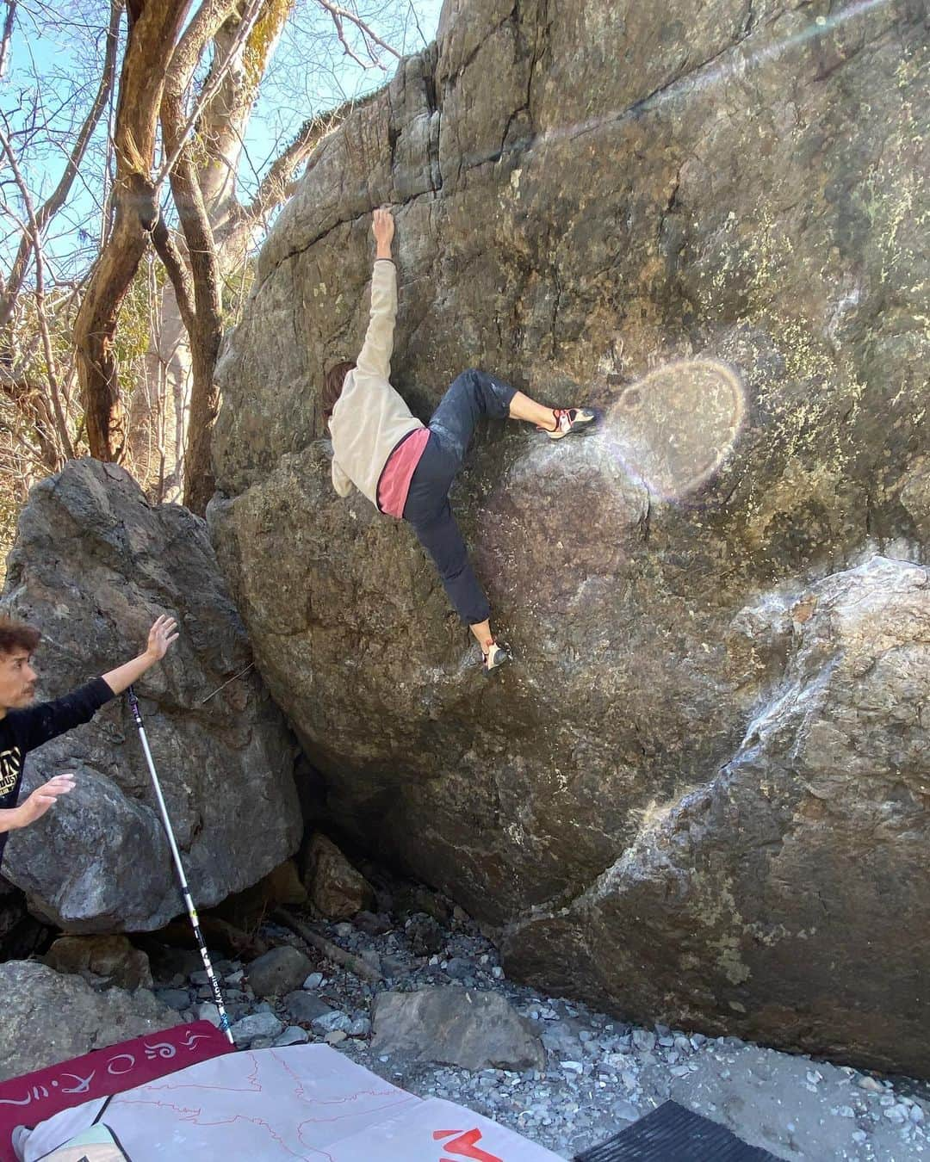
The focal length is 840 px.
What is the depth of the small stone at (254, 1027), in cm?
397.1
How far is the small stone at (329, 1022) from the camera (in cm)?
403.9
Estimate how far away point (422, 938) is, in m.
4.95
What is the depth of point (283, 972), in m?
4.51
